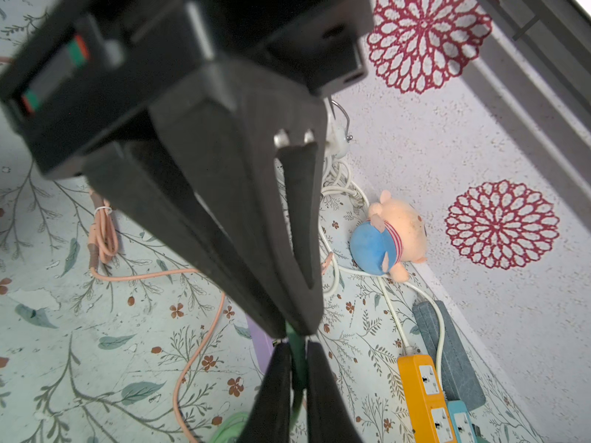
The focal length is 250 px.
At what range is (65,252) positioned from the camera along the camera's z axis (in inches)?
9.09

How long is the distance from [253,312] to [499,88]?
0.531 m

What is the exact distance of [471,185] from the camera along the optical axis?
47.5 centimetres

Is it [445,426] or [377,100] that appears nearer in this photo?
[445,426]

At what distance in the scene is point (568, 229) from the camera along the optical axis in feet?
1.356

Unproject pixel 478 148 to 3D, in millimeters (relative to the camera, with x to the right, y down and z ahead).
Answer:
(337, -125, 449)

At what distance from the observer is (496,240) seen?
1.578 ft

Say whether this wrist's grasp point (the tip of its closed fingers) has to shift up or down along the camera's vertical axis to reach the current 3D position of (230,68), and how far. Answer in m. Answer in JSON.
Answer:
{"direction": "up", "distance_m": 0.077}

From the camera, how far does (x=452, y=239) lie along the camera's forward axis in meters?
0.527

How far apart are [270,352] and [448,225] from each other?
454 mm

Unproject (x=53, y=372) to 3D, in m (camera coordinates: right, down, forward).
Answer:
(-0.186, 0.108, 0.193)

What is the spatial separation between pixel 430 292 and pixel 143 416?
53.3 cm

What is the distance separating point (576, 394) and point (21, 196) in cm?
90.9

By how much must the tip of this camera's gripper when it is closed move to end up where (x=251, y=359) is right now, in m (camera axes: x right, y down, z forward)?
(-0.050, 0.092, 0.180)

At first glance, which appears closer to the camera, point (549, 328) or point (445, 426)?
point (445, 426)

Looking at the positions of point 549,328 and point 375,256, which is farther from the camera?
point 549,328

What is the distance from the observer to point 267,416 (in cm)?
6.3

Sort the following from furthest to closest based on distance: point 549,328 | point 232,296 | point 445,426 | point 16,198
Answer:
point 549,328, point 445,426, point 16,198, point 232,296

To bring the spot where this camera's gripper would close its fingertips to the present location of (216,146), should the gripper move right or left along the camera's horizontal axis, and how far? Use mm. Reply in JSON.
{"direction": "left", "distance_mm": 19}

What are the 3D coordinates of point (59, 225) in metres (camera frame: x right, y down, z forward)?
(-0.224, 0.003, 0.238)

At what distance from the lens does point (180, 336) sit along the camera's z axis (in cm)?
25.0

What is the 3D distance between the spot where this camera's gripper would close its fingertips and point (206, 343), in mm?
201

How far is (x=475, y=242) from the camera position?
1.655 ft

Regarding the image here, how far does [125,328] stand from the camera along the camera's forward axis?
0.229 m

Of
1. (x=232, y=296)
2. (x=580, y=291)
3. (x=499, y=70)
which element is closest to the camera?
(x=232, y=296)

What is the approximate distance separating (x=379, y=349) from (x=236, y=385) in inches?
9.15

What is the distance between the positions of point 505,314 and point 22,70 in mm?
712
